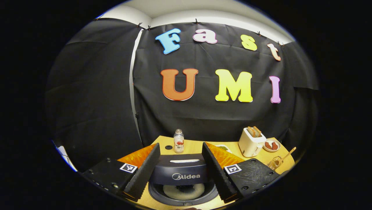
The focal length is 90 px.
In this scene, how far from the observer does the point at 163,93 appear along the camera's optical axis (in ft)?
2.599

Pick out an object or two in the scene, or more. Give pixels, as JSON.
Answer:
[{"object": "rice cooker", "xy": [182, 182]}]

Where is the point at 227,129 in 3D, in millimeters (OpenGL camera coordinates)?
(370, -232, -742)

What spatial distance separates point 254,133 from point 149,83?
94.0 centimetres

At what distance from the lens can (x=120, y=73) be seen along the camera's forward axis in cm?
63.7

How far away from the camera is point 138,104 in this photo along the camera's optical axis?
826 millimetres

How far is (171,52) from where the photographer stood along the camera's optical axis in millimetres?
723

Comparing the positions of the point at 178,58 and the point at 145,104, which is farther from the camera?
the point at 145,104

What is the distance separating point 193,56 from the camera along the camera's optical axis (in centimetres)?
70.9

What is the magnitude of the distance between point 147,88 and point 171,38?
0.617 metres

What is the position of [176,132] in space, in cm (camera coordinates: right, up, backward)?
(-5.3, -17.3, -52.0)

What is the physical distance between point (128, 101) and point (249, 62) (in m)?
1.206

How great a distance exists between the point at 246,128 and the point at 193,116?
45.4cm

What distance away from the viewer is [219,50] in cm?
66.3

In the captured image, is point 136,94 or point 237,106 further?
point 136,94

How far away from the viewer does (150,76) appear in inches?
30.87

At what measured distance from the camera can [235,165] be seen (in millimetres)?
62
